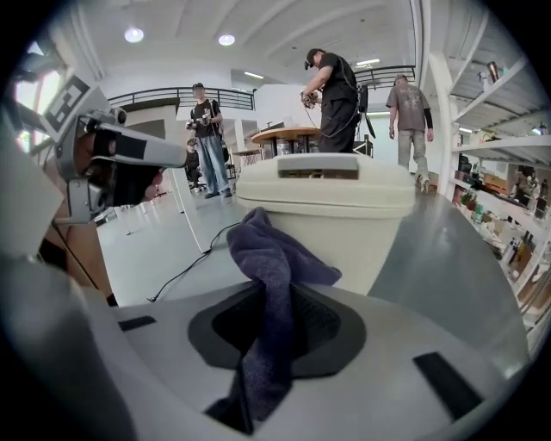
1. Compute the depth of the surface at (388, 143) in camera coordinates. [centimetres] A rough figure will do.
I'd say 349 centimetres.
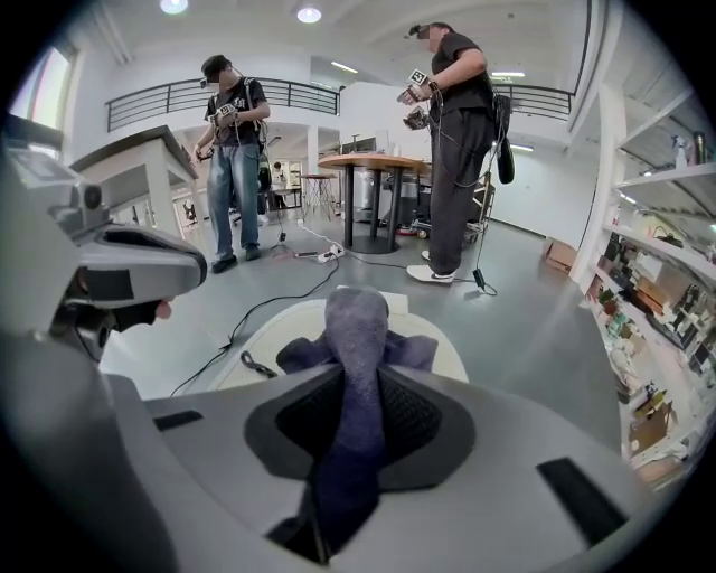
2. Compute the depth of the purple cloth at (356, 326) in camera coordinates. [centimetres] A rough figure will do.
I'd say 11 centimetres.
